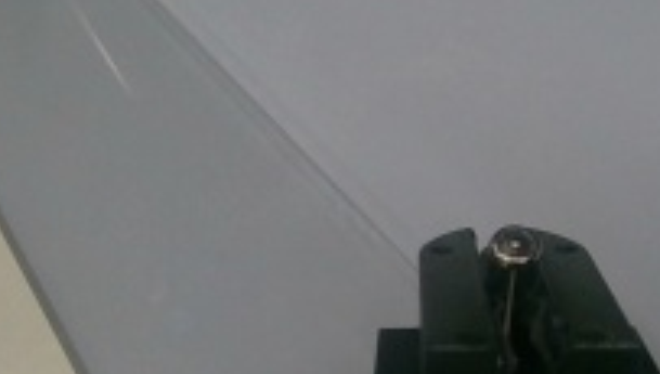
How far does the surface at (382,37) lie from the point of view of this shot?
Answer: About 204 millimetres from the camera.
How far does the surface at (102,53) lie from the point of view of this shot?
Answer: About 222 millimetres from the camera.
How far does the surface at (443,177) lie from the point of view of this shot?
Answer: About 171 millimetres from the camera.
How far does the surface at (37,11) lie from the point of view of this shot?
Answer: About 240 millimetres from the camera.
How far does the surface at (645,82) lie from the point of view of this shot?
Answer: About 176 millimetres from the camera.
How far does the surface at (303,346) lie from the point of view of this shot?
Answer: About 151 millimetres from the camera.
